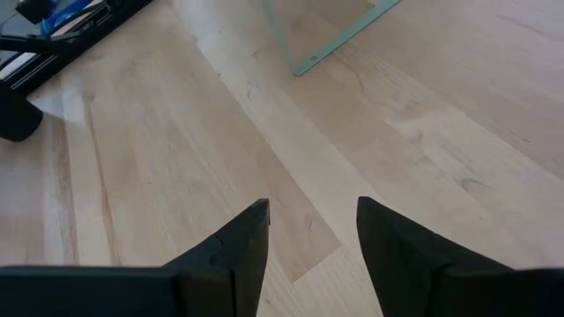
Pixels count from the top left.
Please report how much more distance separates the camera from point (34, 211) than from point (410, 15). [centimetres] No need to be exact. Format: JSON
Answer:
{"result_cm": 7}
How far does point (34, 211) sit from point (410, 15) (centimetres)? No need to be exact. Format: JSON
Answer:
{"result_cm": 51}
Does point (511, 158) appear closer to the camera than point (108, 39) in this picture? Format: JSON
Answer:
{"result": true}
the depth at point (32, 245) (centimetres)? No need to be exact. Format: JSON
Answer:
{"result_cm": 34}
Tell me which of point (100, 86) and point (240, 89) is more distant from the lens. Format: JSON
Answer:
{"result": "point (100, 86)"}
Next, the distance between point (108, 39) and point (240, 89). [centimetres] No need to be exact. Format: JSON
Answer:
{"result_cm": 36}
